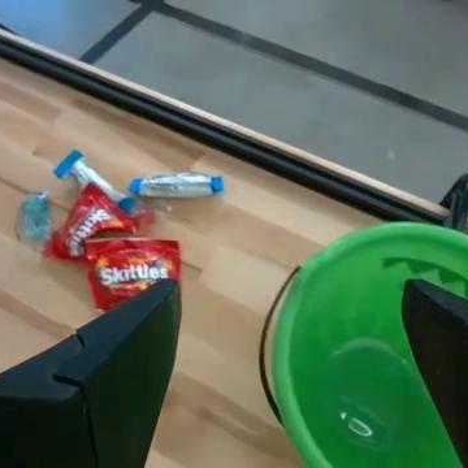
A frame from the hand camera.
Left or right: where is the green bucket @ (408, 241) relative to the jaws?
right
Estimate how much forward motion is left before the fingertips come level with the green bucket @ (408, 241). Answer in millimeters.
153
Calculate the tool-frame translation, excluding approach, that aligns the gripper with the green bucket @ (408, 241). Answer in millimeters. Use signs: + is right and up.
81, -44
